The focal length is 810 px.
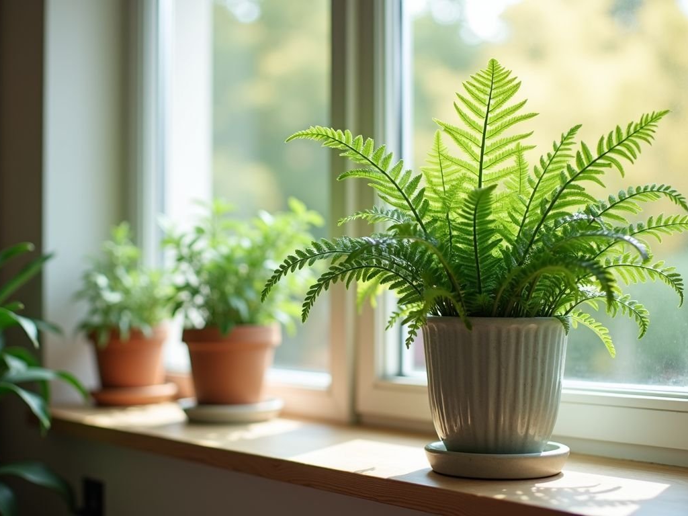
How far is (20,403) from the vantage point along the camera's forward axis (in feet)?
6.38

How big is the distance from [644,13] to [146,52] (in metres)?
1.29

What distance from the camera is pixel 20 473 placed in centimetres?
164

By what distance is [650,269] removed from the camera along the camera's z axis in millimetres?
1071

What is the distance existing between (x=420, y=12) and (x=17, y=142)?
1.08 meters

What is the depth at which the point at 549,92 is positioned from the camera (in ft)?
4.57

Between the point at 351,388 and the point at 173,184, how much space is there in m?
0.78

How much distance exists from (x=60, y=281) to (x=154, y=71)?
1.95 ft

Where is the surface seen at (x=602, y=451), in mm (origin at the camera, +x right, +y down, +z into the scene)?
(407, 306, 1287)

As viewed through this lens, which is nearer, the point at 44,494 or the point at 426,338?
the point at 426,338

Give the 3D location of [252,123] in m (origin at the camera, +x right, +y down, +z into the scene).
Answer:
(-0.22, -0.33, 1.94)

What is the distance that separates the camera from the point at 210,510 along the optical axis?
1529 mm

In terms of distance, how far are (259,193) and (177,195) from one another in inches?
10.4

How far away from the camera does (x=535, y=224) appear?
111 cm

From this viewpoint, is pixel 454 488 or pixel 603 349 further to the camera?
pixel 603 349

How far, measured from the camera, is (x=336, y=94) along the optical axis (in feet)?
5.30

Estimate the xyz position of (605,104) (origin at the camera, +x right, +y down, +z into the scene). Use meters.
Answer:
(0.42, -0.25, 1.33)

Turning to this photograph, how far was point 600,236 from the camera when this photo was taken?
1010mm

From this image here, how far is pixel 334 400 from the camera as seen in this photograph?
1.64m

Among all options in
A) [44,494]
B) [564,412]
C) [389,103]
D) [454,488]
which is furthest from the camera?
[44,494]

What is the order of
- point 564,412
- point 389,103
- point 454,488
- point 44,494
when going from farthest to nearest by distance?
point 44,494 → point 389,103 → point 564,412 → point 454,488

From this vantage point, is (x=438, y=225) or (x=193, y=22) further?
(x=193, y=22)

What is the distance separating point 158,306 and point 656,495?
1.19 meters
